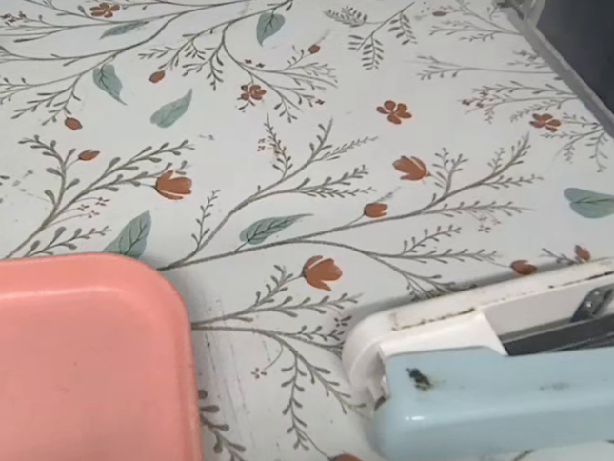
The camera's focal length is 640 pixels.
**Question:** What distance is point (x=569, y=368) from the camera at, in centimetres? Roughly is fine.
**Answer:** 19

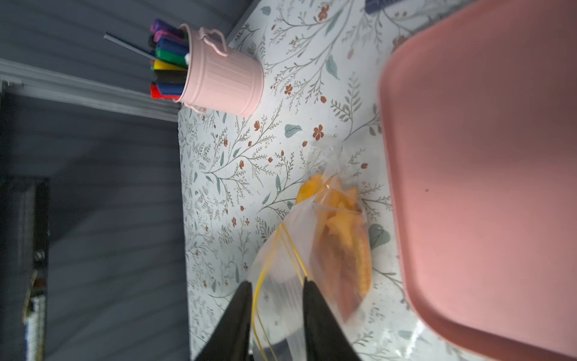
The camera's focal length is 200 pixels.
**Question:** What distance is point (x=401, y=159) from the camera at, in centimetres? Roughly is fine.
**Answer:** 18

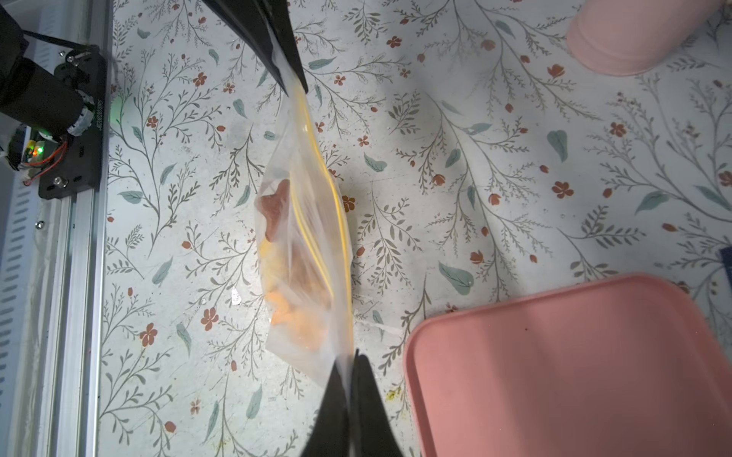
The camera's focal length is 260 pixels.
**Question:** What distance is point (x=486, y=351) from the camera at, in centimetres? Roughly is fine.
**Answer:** 21

